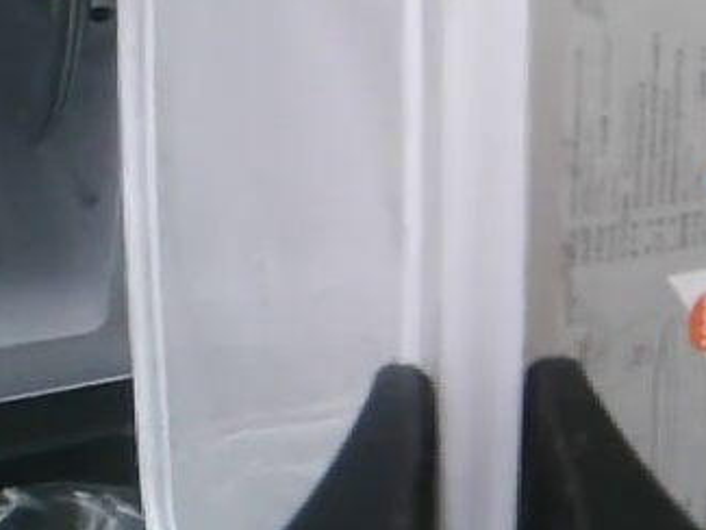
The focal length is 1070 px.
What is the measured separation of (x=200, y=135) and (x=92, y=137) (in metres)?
0.145

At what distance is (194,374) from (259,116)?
0.066 meters

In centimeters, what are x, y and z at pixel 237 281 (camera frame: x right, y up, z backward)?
(-2.0, -0.3, -19.4)

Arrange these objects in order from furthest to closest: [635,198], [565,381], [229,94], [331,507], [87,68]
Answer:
[87,68]
[229,94]
[635,198]
[565,381]
[331,507]

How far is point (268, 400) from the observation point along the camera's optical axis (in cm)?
18.8

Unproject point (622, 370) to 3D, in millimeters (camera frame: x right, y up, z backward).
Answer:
(34, -14, -136)

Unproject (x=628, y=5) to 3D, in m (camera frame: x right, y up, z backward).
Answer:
(0.033, 0.032, -0.126)

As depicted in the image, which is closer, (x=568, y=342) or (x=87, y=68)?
(x=568, y=342)

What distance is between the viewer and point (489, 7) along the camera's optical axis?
0.112 meters

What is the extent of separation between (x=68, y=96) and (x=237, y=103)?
163 millimetres

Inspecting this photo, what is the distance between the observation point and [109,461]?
1.075 feet

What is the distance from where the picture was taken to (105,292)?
346 millimetres

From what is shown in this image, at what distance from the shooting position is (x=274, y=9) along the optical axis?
0.542ft

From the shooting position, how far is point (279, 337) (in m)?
0.181

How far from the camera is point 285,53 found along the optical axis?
0.537 feet

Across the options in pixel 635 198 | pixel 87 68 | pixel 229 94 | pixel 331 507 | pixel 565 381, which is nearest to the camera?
pixel 331 507

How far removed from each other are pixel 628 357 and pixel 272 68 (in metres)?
0.072

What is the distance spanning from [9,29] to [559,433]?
380 mm

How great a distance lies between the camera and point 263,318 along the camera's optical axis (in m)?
0.185

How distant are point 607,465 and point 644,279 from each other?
1.79 inches

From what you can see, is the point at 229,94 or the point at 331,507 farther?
the point at 229,94

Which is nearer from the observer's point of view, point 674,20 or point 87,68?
point 674,20

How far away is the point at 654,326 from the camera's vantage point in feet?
0.444
